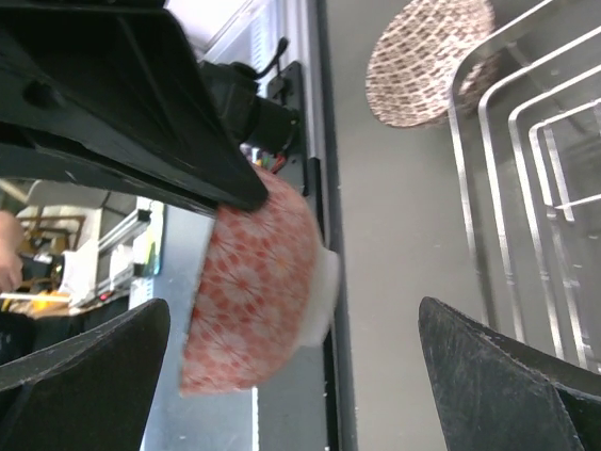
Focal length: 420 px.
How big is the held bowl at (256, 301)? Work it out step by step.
Real size ≈ 8.9 cm
Opposite edges: (246, 389), (289, 185)
Size in the image = sqrt((289 - 246)^2 + (389 - 185)^2) = 208 px
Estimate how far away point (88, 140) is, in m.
0.128
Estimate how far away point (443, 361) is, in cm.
12.4
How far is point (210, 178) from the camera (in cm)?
14.9
